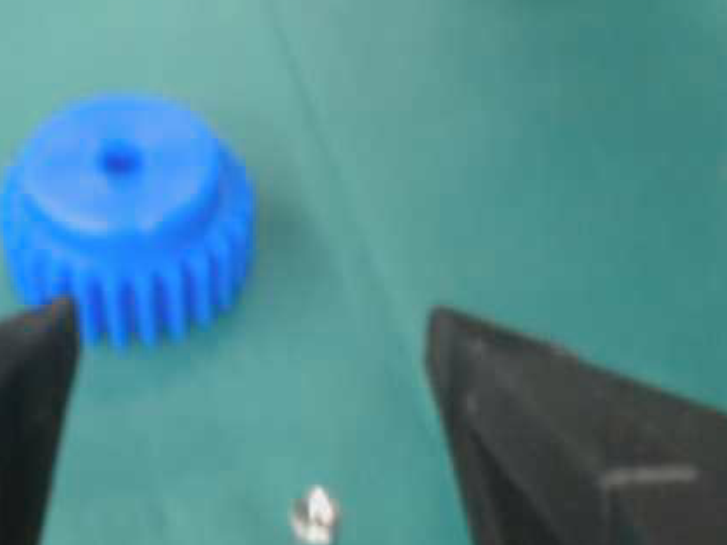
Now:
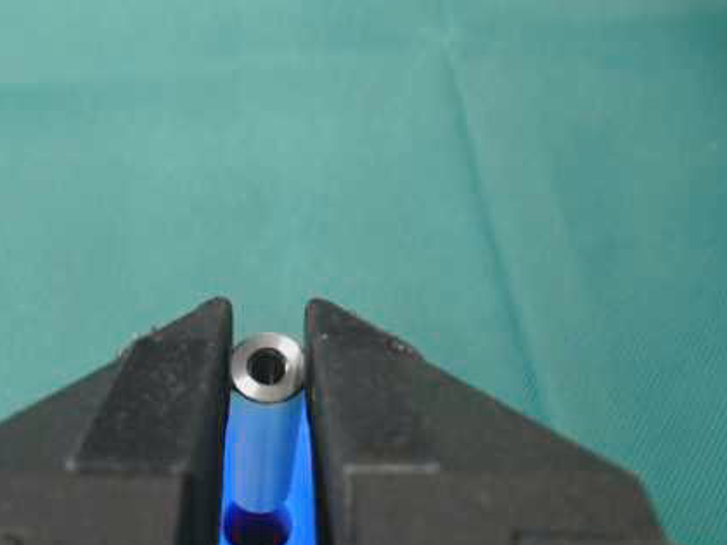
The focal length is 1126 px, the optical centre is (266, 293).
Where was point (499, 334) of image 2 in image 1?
[292, 116]
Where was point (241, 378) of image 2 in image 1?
moved
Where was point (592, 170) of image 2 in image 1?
[356, 23]
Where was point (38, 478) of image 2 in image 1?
on the gripper
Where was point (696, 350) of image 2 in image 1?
[429, 116]
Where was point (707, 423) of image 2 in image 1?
[436, 154]
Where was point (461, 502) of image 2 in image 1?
on the gripper
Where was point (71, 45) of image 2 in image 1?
out of view
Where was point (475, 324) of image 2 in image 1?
[275, 111]
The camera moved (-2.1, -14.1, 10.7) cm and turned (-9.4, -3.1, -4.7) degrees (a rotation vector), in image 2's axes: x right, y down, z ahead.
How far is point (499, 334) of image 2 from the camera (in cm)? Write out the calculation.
Same point in image 1: (292, 116)
Lens distortion: small
Corrected for the turn = (292, 116) rotated by (9.4, 3.1, 4.7) degrees = (378, -75)
Shift in y = -75 - 334 = -409 px
Pixels from centre = -75 - 293 = -368 px
Depth = (focal length * move down - pixels from centre * move ahead) / shift = (1126 * (-14.1) - (-368) * 10.7) / (-409) = (-15876.6 - (-3937.6)) / (-409) = -11939 / (-409) = 29.2 cm
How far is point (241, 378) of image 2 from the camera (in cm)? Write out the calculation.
Same point in image 1: it moved, so can't triangulate
Depth: about 15.9 cm
